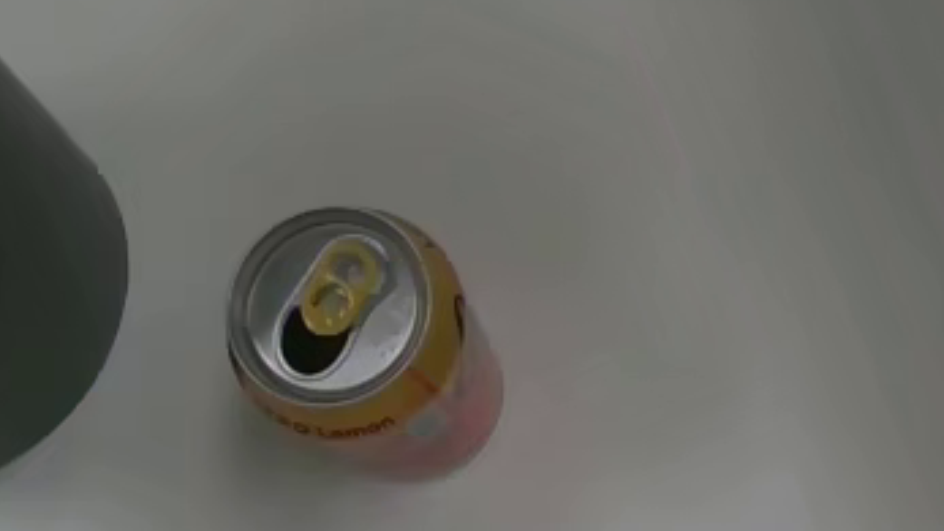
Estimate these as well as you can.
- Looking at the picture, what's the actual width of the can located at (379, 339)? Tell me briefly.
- Width-wise, the can located at (379, 339) comes in at 6.1 centimeters.
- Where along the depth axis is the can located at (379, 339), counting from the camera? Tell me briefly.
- Looking through the camera, the can located at (379, 339) is about 27.8 centimeters away.
